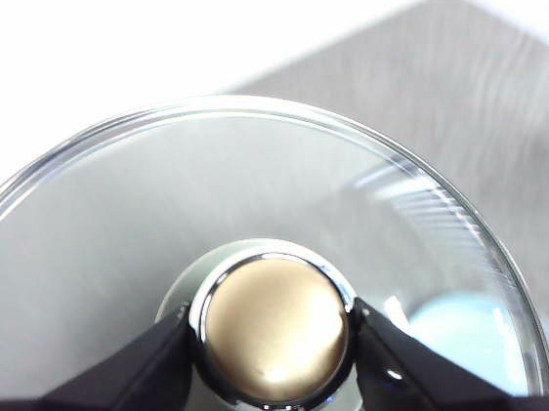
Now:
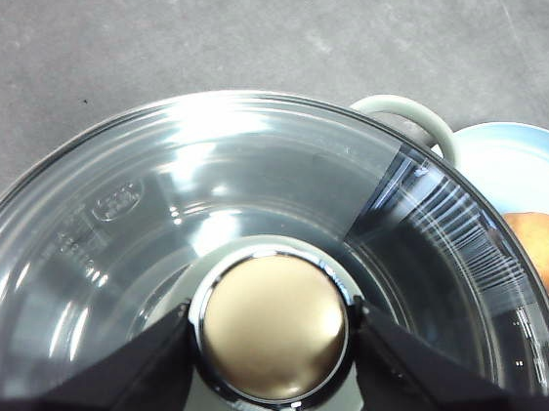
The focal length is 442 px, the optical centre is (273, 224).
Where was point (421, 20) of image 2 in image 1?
[402, 222]
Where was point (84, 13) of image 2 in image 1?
[174, 238]
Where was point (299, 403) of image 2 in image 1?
moved
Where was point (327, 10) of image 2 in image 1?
[335, 220]
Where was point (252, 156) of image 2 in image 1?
hidden
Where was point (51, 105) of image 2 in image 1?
[154, 304]
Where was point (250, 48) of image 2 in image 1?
hidden
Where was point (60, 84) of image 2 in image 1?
[160, 288]
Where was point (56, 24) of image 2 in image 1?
[156, 247]
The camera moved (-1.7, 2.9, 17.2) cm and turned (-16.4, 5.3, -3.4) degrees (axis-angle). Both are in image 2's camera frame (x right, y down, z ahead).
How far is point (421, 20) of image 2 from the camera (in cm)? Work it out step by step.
In image 1: (402, 222)
Lens distortion: small
Without the rotation = (402, 222) rotated by (16.4, -5.3, 3.4) degrees = (366, 100)
Shift in y = 100 - 20 = 80 px
Pixels from centre = 100 - 224 = -124 px
Depth = (focal length * move down - pixels from centre * move ahead) / shift = (442 * 2.9 - (-124) * 17.2) / 80 = (1281.8 - (-2132.8)) / 80 = 3414.6 / 80 = 42.7 cm
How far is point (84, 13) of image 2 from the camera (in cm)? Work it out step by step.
In image 1: (174, 238)
Lens distortion: small
Without the rotation = (174, 238) rotated by (16.4, -5.3, 3.4) degrees = (129, 100)
Shift in y = 100 - 13 = 87 px
Pixels from centre = 100 - 224 = -124 px
Depth = (focal length * move down - pixels from centre * move ahead) / shift = (442 * 2.9 - (-124) * 17.2) / 87 = (1281.8 - (-2132.8)) / 87 = 3414.6 / 87 = 39.2 cm
